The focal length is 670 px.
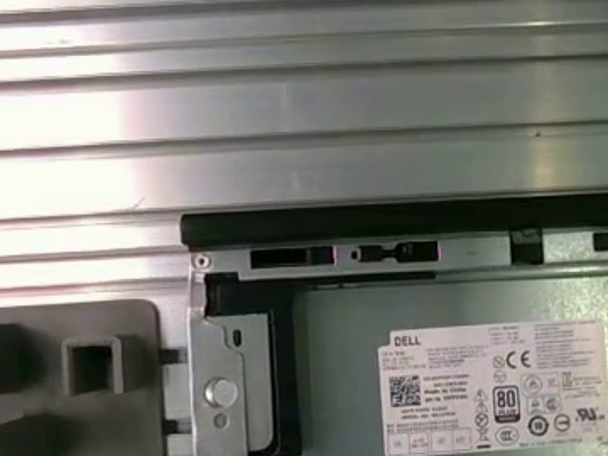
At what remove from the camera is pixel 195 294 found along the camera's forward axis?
0.695ft

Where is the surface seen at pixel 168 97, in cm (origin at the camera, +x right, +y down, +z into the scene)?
(-7.8, -7.4, 39.4)

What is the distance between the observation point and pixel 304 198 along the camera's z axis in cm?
38.7

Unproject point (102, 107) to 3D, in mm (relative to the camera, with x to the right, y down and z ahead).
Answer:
(-115, -68, 393)

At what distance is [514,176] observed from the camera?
39.0 cm

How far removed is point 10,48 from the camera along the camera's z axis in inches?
15.64

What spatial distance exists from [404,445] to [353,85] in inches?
9.32

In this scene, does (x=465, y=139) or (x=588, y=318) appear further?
(x=465, y=139)

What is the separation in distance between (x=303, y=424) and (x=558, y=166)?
250mm

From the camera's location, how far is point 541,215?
21.6cm

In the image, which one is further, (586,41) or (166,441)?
(586,41)

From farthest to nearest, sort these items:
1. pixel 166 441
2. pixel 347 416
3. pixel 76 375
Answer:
pixel 166 441 > pixel 76 375 > pixel 347 416

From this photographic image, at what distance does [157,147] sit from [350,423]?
0.23 meters

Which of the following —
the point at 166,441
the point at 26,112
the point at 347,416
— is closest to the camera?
the point at 347,416

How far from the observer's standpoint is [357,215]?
0.21m

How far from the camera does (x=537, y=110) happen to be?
0.40 meters

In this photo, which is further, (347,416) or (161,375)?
(161,375)

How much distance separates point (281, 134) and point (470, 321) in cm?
20.2

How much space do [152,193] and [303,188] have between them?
0.09 m

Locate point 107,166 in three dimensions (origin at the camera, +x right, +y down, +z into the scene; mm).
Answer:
(-112, -35, 388)

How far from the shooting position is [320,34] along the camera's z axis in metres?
0.40

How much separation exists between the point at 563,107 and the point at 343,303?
0.24 metres

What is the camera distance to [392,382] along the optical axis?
0.22m
